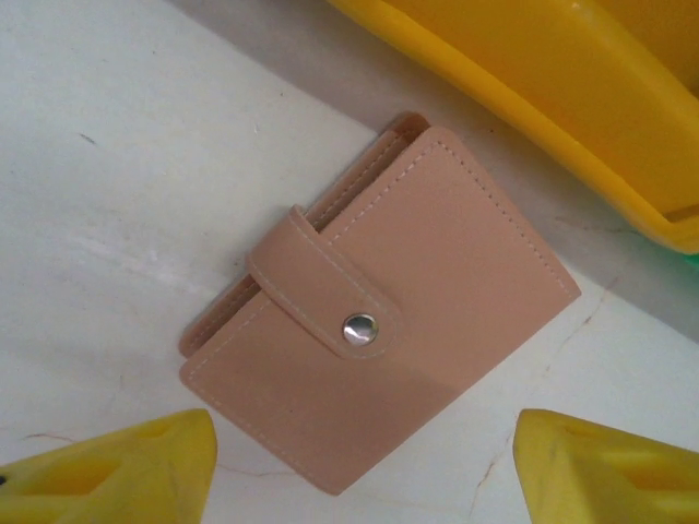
Q1. in the picture how much farther away the spot at pixel (626, 270) is than the spot at pixel (164, 438)
Use a full sentence.
A1. The distance from the camera to the spot at pixel (626, 270) exceeds that to the spot at pixel (164, 438) by 79 mm.

Q2. How much distance separates the camera from the card holder at pixel (382, 328)? Use a full sentence.
A2. Looking through the camera, the card holder at pixel (382, 328) is about 123 mm away.

Q3. Please tell me the depth of the spot at pixel (109, 177) as seen from the camera. Use a full sentence.
A3. In camera coordinates, the spot at pixel (109, 177) has a depth of 119 mm.

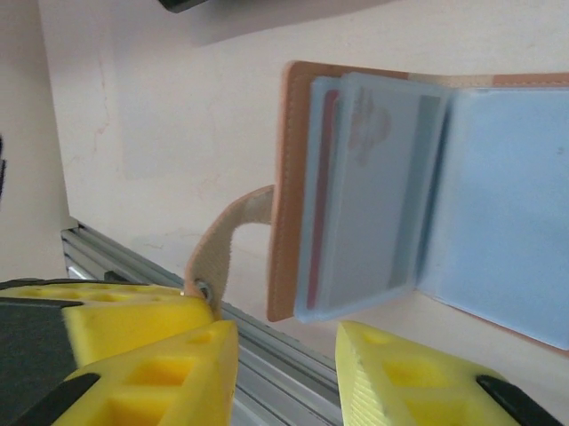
Q4. How much distance separates the camera from the exposed credit card at pixel (324, 177)? Use a full sentence.
A4. Looking through the camera, the exposed credit card at pixel (324, 177) is about 123 mm away.

Q5. Please tell me the depth of the pocket panels at pixel (373, 196) as seen from the camera. Use a full sentence.
A5. In camera coordinates, the pocket panels at pixel (373, 196) have a depth of 139 mm.

